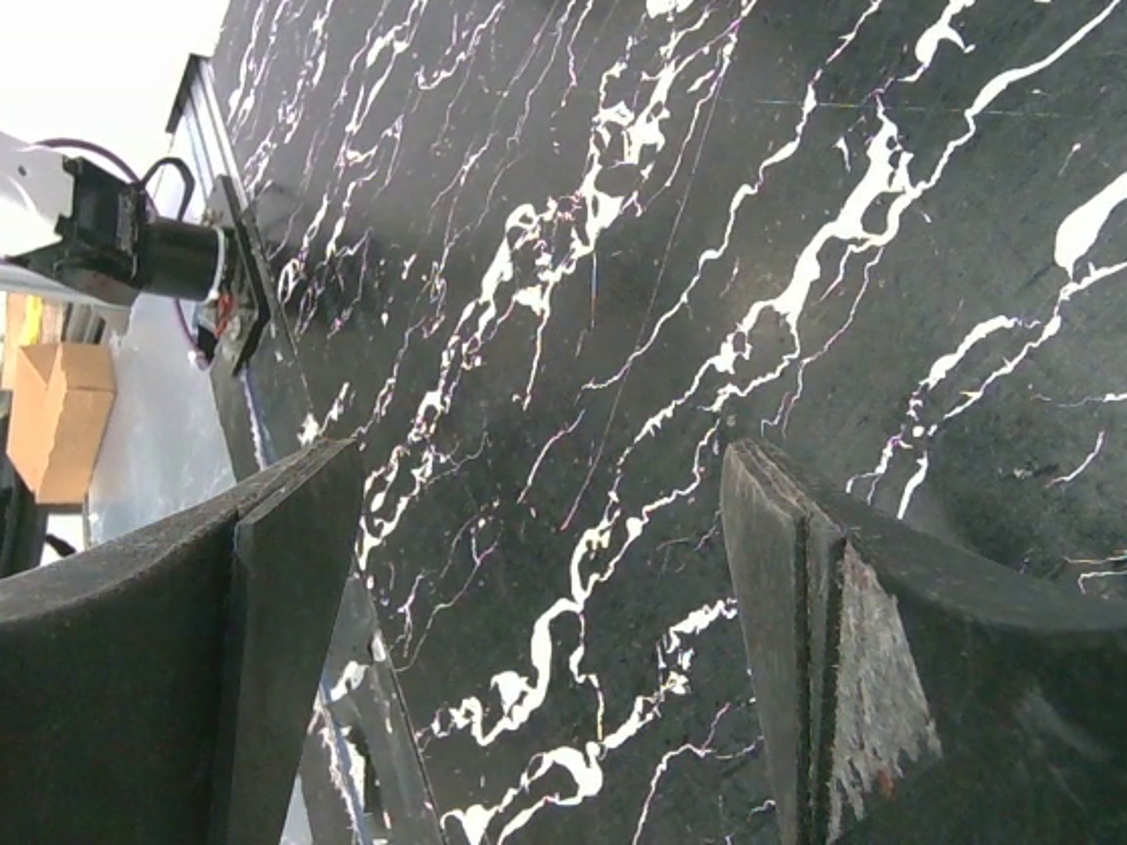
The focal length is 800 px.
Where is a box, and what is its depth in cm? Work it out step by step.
Location: (63, 391)
Opposite edges: (51, 503), (69, 344)
Size in the image = √((69 - 51)² + (503 - 344)²) = 160 px
Actual size ≈ 20.1 cm
Depth = focal length × actual size / size in the image = 800 × 20.1 / 160 = 100.5 cm
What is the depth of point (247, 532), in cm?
9.8
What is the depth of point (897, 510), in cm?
21.2
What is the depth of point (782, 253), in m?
0.248
